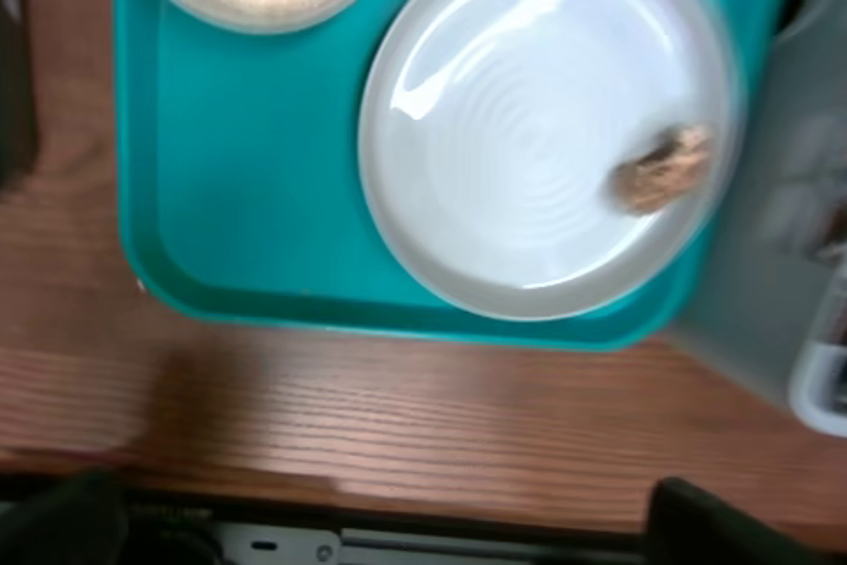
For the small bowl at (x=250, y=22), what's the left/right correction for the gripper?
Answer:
I'd say 5.6 cm left.
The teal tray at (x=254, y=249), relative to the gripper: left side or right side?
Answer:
I'm going with left.
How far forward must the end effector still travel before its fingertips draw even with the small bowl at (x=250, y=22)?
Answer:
Approximately 19.7 cm.
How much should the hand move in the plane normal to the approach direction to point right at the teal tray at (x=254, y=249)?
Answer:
It's 6.8 cm left and 3.7 cm down.
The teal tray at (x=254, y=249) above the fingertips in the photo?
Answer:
Yes.
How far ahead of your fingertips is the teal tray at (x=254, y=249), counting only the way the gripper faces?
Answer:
21.0 cm more.
